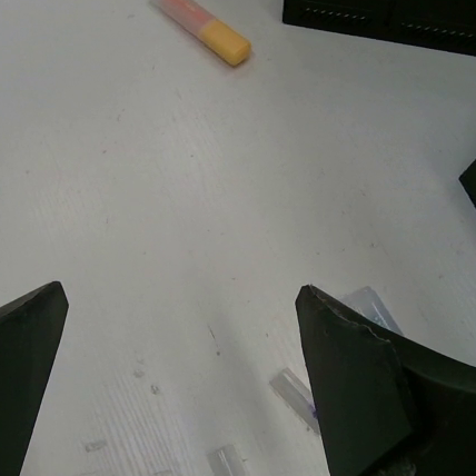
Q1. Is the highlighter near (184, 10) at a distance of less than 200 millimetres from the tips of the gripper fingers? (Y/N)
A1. N

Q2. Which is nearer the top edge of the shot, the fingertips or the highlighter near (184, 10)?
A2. the highlighter near (184, 10)

